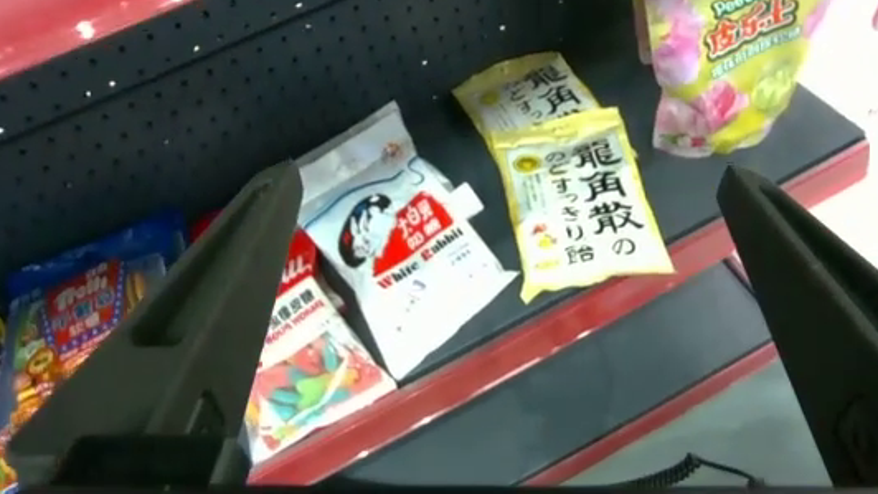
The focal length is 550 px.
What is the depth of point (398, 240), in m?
0.497
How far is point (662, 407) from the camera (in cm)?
80.2
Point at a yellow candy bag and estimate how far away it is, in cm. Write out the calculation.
Pixel: (581, 213)
Opposite edges: (510, 216), (642, 188)
Span in the image = √((642 − 510)² + (216 − 188)²) = 135 px
Real span ≈ 12.5 cm
Depth = focal length × real span / span in the image = 550 × 12.5 / 135 = 50.9 cm
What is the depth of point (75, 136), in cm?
49.0
